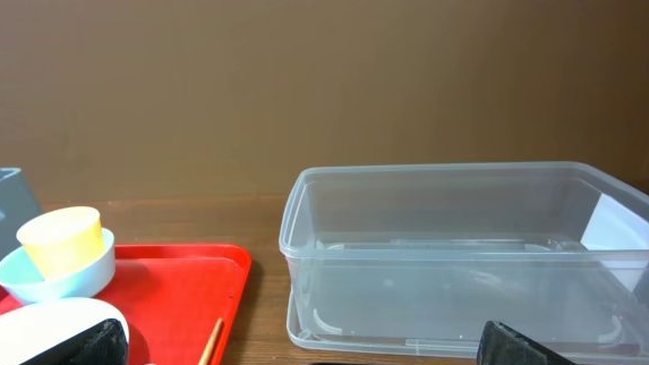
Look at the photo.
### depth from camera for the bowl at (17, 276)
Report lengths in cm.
About 38.8 cm from the camera.

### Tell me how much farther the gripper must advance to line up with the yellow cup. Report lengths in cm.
Something like 23.9 cm.

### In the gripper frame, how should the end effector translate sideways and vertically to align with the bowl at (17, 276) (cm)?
Move the gripper 30.6 cm left and 16.1 cm down.

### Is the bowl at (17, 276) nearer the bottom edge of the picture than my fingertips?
No.

